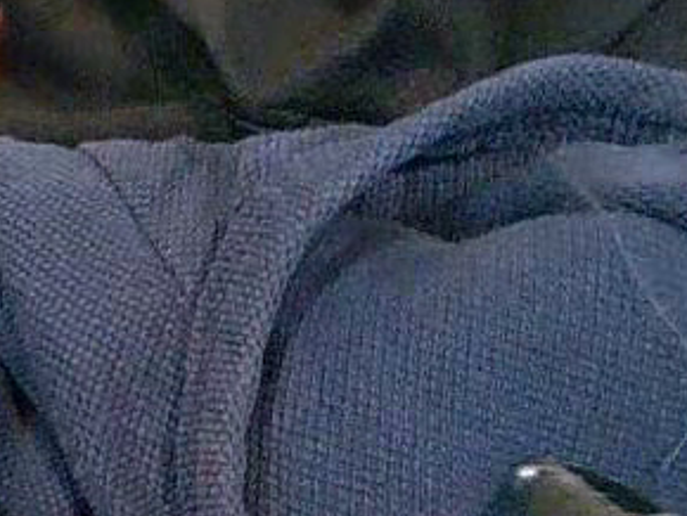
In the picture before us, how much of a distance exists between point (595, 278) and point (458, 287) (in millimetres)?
16

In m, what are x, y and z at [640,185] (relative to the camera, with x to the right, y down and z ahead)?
(0.036, -0.009, 0.129)

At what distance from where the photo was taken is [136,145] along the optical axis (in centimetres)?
14.6

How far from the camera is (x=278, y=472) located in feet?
0.383

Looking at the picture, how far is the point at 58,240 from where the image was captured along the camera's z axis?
12.6cm

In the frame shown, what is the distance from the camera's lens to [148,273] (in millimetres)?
123

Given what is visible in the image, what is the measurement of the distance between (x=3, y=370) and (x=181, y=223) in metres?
0.031

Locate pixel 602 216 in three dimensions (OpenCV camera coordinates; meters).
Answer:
(0.032, -0.005, 0.129)

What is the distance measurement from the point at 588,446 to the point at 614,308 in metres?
0.017

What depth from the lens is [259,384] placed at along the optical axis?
4.56 inches

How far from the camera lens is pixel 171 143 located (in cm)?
14.5

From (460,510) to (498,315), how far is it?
0.024 metres

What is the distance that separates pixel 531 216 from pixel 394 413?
34mm

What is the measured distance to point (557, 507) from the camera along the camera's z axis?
0.329 feet

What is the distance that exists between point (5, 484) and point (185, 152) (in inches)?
2.19

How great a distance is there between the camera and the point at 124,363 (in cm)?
11.5

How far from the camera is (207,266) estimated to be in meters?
0.123

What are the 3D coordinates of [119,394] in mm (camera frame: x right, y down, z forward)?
(-27, 16, 113)
